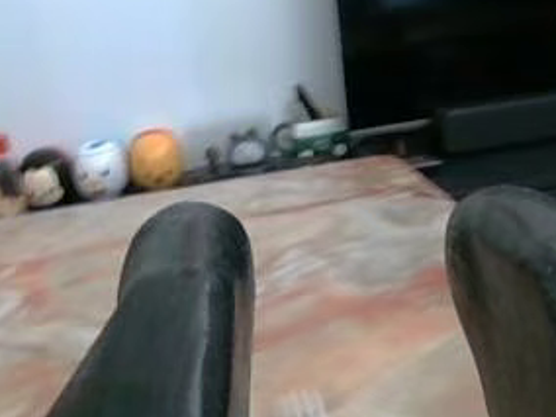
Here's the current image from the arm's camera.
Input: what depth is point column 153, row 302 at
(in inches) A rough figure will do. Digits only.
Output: 3
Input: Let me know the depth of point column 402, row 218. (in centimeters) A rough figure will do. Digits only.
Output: 69
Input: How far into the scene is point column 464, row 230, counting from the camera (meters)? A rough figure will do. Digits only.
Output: 0.09
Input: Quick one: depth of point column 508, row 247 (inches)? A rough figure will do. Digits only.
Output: 3
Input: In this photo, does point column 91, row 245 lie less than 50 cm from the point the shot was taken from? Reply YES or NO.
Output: NO
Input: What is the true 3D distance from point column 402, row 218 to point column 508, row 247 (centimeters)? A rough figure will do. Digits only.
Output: 61
